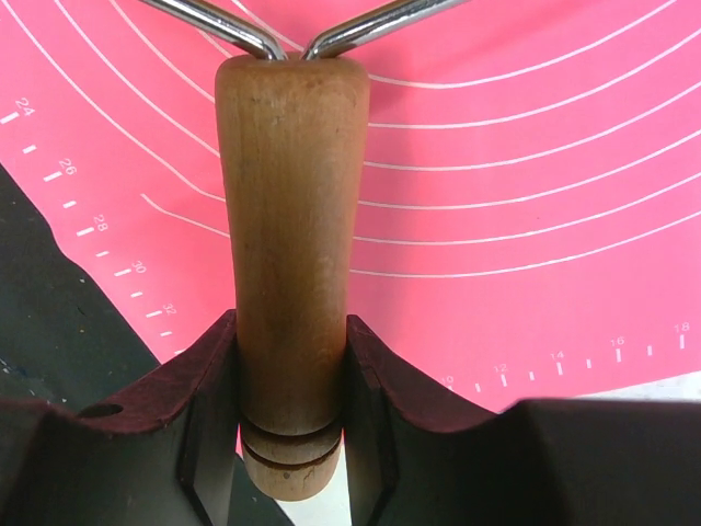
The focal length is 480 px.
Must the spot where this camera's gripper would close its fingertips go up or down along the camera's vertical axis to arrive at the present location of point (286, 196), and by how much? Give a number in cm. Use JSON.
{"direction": "up", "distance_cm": 3.1}

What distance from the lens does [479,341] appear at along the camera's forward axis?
0.171 meters

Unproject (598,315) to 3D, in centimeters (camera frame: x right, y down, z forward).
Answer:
(8.1, 1.7, 16.4)

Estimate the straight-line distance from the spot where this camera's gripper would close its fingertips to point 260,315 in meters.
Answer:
0.043

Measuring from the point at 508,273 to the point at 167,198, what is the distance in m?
0.108

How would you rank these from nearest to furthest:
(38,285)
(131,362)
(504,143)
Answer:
(504,143) → (38,285) → (131,362)

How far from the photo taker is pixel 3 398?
0.189 m

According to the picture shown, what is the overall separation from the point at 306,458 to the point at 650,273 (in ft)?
0.386

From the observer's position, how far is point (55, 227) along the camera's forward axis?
14.4 centimetres

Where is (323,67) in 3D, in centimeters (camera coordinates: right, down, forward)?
(-0.5, -3.5, 8.4)

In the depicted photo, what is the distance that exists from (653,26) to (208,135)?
0.363 feet

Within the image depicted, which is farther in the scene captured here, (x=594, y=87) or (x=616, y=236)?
(x=616, y=236)

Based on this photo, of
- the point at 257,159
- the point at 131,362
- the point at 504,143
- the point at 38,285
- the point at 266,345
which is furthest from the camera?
the point at 131,362

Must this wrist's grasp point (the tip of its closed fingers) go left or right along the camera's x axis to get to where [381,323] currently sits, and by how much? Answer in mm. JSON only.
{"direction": "right", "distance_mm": 29}

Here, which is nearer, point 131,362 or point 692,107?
point 692,107

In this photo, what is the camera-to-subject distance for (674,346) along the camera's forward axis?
0.172 metres

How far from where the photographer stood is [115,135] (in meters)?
0.128

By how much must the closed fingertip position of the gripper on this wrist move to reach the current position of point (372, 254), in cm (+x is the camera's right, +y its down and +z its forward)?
(2.5, -2.1, 0.3)

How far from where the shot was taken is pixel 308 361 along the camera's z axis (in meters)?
0.111

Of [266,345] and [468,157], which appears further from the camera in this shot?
[468,157]

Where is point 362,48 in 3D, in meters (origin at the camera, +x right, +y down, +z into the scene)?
(0.003, -0.052, 0.116)

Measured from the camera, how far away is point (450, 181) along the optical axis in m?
0.137

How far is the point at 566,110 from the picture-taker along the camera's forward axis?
0.126m

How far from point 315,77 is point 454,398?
0.197 ft

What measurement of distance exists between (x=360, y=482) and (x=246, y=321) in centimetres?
4.3

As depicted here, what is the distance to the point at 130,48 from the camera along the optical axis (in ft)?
0.378
